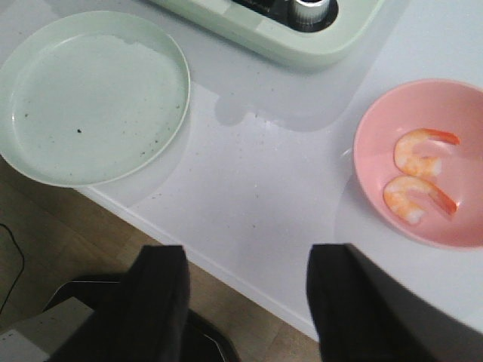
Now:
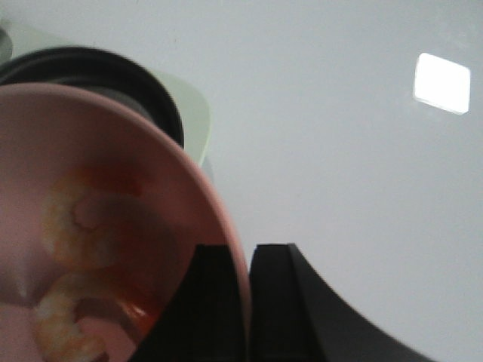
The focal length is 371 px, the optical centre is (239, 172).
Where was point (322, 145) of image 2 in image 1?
out of view
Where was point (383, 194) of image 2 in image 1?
out of view
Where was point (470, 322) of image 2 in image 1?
out of view
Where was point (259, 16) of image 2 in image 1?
out of view
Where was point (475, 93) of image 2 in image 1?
out of view
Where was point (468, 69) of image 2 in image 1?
out of view
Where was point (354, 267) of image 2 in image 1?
out of view
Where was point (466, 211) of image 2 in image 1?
out of view
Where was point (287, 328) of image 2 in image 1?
on the gripper
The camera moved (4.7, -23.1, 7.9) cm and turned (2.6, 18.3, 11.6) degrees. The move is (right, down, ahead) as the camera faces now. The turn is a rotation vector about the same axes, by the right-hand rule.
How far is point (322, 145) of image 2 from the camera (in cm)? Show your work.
Match in image 1: out of view, so can't triangulate
Depth by eye ≈ 41.1 cm
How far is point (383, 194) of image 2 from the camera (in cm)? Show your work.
Match in image 1: out of view, so can't triangulate
Depth by eye ≈ 40.1 cm
